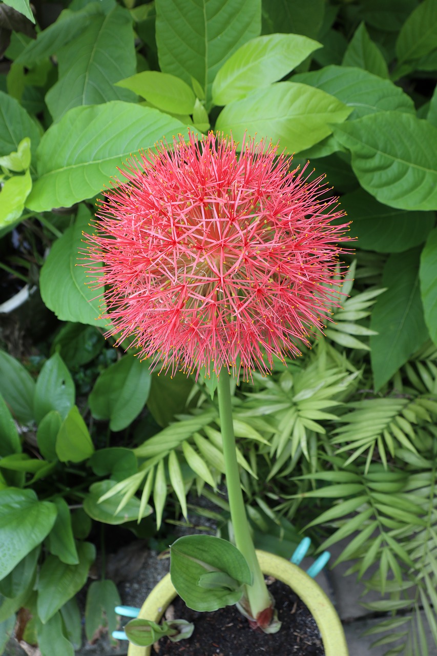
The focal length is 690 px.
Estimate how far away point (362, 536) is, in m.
0.694
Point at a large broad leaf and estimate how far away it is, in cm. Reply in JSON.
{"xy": [93, 150], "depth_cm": 59.3}
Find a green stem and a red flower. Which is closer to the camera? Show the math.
Green stem: pixel (237, 499), depth ~ 54.3 cm
Red flower: pixel (217, 255), depth ~ 44.7 cm
Depths: 44.7 < 54.3
Answer: red flower
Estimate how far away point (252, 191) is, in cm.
45.5
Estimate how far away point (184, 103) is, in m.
0.651
